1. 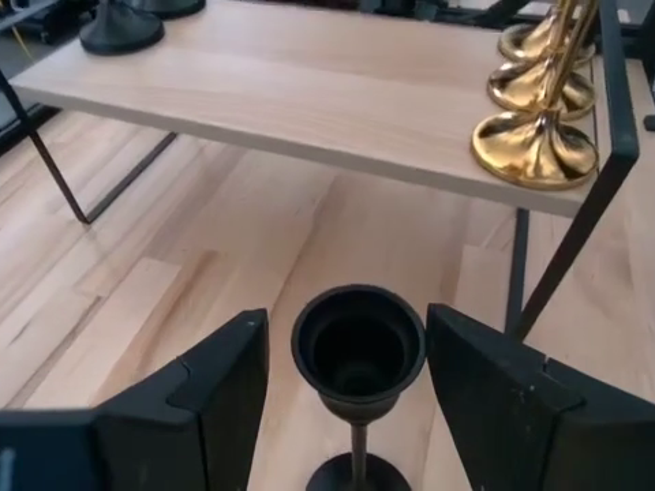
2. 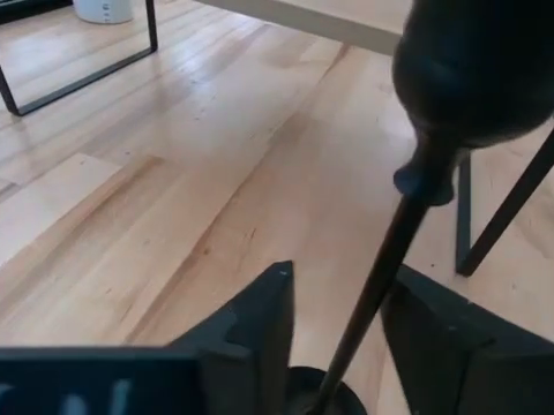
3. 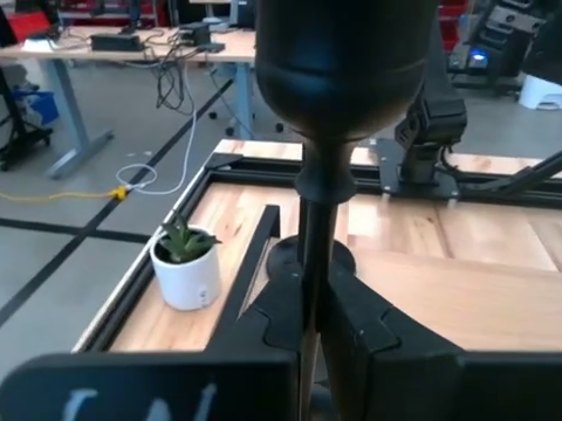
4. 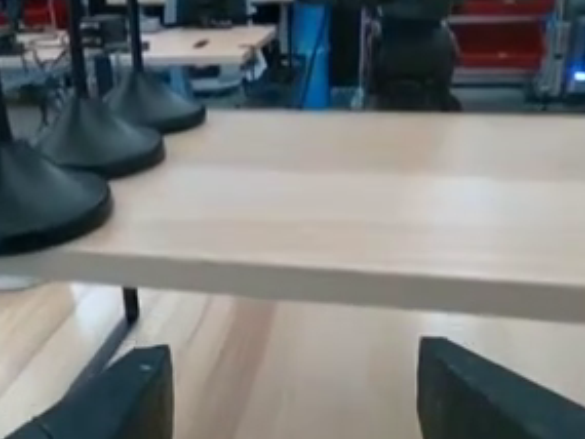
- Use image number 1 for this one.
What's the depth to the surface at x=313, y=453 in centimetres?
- Roughly 28.6 centimetres from the viewpoint.
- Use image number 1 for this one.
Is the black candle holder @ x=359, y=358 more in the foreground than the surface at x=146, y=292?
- Yes.
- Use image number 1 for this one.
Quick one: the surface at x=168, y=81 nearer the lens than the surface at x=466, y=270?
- Yes.
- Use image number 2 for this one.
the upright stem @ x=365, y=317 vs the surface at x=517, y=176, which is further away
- I'd go with the surface at x=517, y=176.
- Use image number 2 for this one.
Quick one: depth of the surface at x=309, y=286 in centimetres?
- 24.7 centimetres, roughly.
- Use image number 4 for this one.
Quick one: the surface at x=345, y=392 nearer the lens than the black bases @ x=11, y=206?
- No.
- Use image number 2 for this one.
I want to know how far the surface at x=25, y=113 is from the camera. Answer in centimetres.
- Depth: 35.3 centimetres.
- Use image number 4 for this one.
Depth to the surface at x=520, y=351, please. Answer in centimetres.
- Its depth is about 41.5 centimetres.
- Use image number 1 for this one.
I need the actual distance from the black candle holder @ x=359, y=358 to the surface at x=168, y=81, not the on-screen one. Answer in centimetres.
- It comes to 27.8 centimetres.
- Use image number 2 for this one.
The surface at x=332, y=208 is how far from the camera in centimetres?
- 30.6 centimetres.
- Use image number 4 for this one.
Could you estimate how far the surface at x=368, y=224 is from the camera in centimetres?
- Approximately 22.7 centimetres.
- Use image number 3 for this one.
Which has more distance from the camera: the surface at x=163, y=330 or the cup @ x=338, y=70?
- The more distant is the surface at x=163, y=330.
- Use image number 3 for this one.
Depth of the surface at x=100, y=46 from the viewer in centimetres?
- Roughly 193.8 centimetres from the viewpoint.
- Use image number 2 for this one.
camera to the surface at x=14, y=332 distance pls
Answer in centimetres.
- The camera is 20.7 centimetres from the surface at x=14, y=332.
